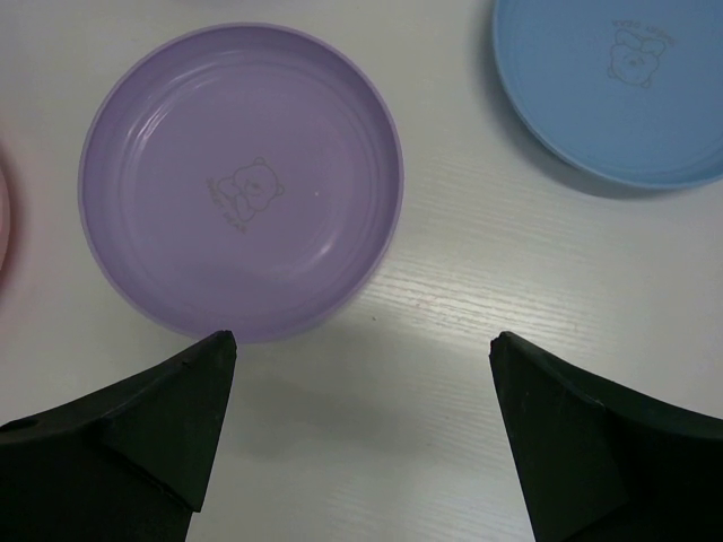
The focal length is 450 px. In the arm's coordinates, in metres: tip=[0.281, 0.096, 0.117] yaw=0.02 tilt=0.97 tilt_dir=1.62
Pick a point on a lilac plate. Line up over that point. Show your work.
Lilac plate: at (242, 160)
Going straight down, the gripper lands at: (373, 335)
Gap right in the image ≈ -0.086 m
Gap up in the image ≈ 0.115 m
Image right, in the arm's axes = (cos(yaw), sin(yaw)) = (cos(0.02), sin(0.02)) = (1.000, 0.020)
Image up, in the arm's axes = (-sin(yaw), cos(yaw)) = (-0.020, 1.000)
Move = gap right × image right + gap up × image up = -0.086 × (1.000, 0.020) + 0.115 × (-0.020, 1.000) = (-0.088, 0.113) m
New position = tip + move = (0.281, 0.096) + (-0.088, 0.113) = (0.193, 0.209) m
Length of the move = √((-0.088)² + 0.113²) = 0.143 m
Lined up already (within 0.02 m)? 0.143 ≥ 0.02, so no
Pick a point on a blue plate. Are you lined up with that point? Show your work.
Blue plate: at (613, 81)
Going straight down, the gripper lands at: (373, 335)
Gap right in the image ≈ 0.159 m
Gap up in the image ≈ 0.165 m
Image right, in the arm's axes = (cos(yaw), sin(yaw)) = (cos(0.02), sin(0.02)) = (1.000, 0.020)
Image up, in the arm's axes = (-sin(yaw), cos(yaw)) = (-0.020, 1.000)
Move = gap right × image right + gap up × image up = 0.159 × (1.000, 0.020) + 0.165 × (-0.020, 1.000) = (0.156, 0.168) m
New position = tip + move = (0.281, 0.096) + (0.156, 0.168) = (0.437, 0.264) m
Length of the move = √(0.156² + 0.168²) = 0.229 m
Lined up (within 0.02 m)? 0.229 ≥ 0.02, so no
